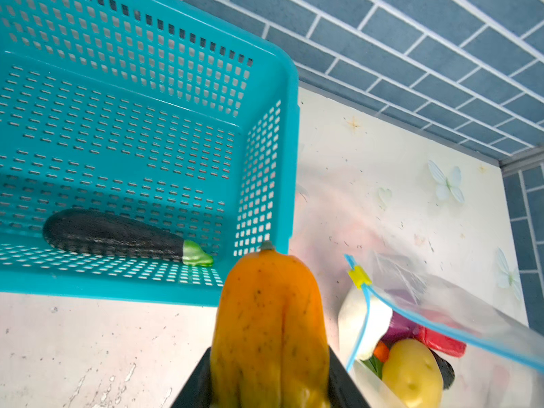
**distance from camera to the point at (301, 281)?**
7.5 cm

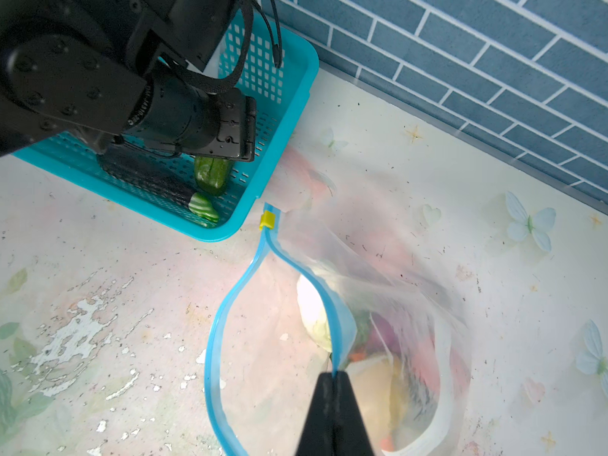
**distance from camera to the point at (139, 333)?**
34.3 cm

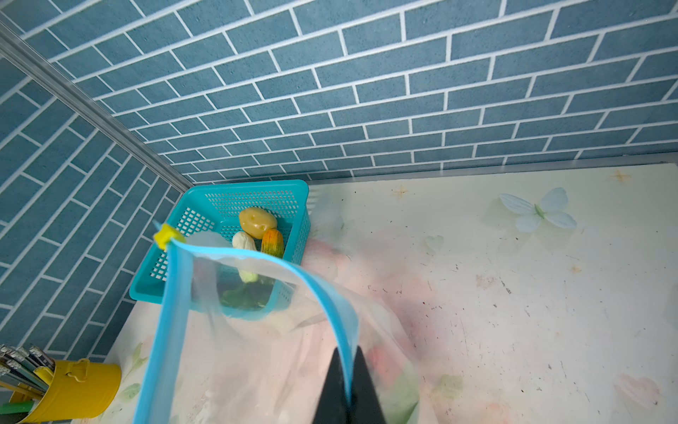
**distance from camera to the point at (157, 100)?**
53.1 cm

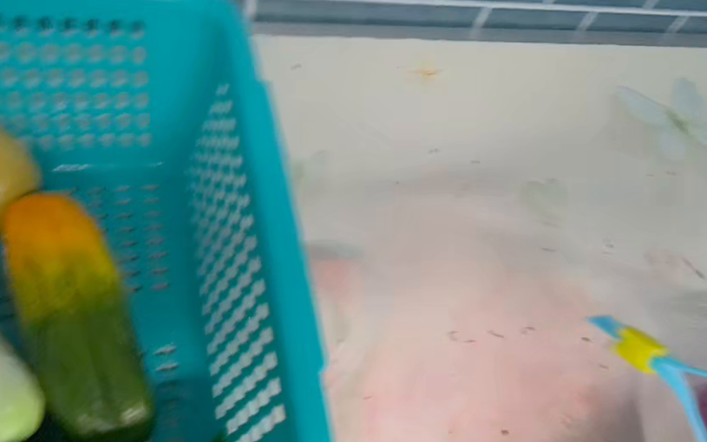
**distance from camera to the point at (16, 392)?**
23.5 cm

